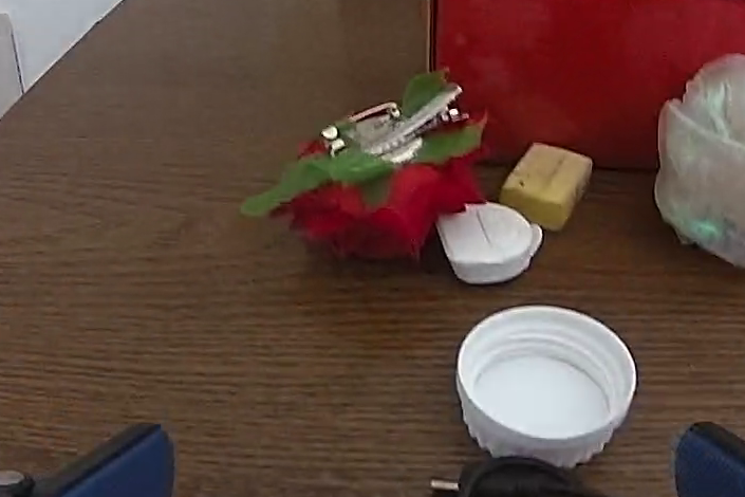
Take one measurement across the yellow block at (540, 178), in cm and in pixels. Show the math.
Real size ≈ 2.5 cm
Edges: (515, 164), (579, 201)
Apparent size = √((579 − 515)² + (201 − 164)²) = 74 px
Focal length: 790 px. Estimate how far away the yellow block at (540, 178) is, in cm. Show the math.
Depth = focal length × real size ÷ apparent size = 790 × 2.5 ÷ 74 = 26.7 cm
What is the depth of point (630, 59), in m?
0.248
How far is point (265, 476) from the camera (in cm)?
17.1
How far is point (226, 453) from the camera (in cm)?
17.5
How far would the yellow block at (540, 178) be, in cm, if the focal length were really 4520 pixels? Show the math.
Depth = focal length × real size ÷ apparent size = 4520 × 2.5 ÷ 74 = 152.7 cm
